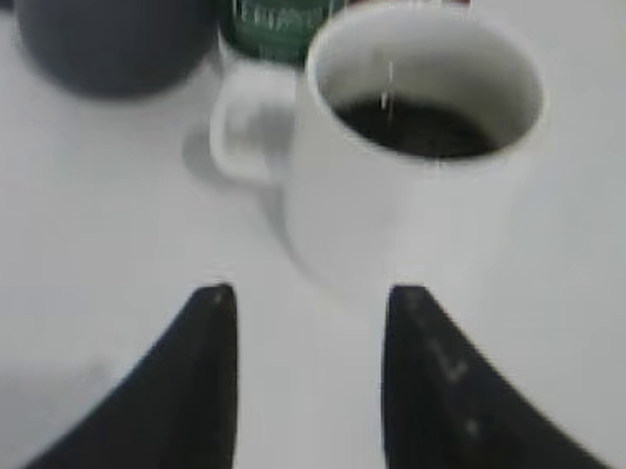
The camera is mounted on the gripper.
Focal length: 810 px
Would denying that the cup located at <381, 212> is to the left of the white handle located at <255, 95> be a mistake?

no

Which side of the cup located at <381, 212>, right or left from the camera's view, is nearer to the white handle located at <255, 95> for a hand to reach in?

left

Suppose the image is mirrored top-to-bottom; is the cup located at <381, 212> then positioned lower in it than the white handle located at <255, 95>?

no

